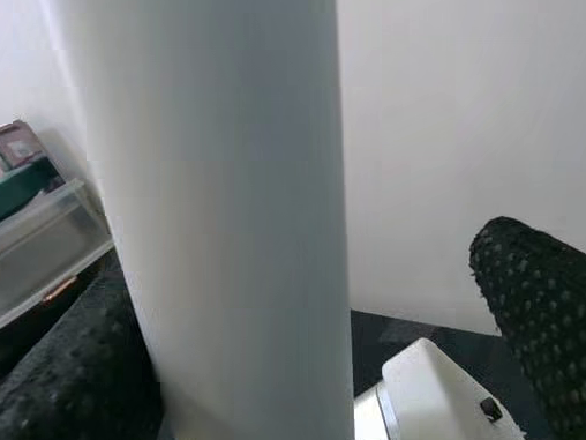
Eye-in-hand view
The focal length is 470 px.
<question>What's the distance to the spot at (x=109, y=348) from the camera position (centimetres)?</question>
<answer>6.9</answer>
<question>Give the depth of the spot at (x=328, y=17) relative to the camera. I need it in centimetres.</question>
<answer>6.2</answer>
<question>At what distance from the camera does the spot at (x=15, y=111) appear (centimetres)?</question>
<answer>80.4</answer>
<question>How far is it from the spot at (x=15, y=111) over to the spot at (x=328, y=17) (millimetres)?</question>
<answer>895</answer>
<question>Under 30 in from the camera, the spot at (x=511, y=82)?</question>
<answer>Yes</answer>
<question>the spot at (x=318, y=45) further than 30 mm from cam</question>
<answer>Yes</answer>
